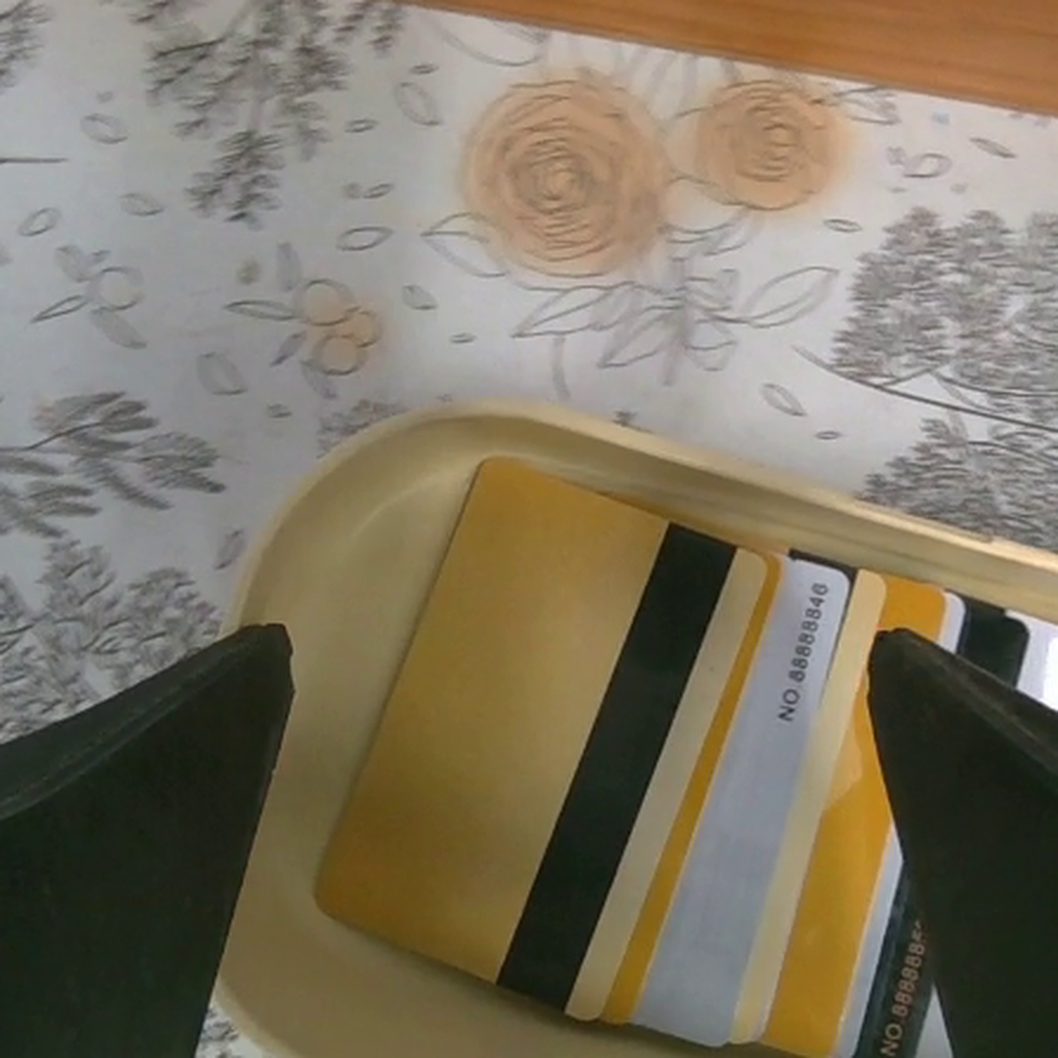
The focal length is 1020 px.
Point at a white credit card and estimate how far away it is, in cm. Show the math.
Location: (697, 969)
Opposite edges: (711, 788), (789, 814)
Apparent size = √((789 − 711)² + (814 − 788)²) = 82 px
True size ≈ 1.4 cm
Depth = focal length × true size / apparent size = 1020 × 1.4 / 82 = 17.4 cm
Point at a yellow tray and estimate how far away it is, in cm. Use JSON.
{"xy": [343, 1004], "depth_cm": 16.9}
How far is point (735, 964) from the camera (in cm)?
17.3
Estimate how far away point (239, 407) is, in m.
0.184
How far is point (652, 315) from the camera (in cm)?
19.5
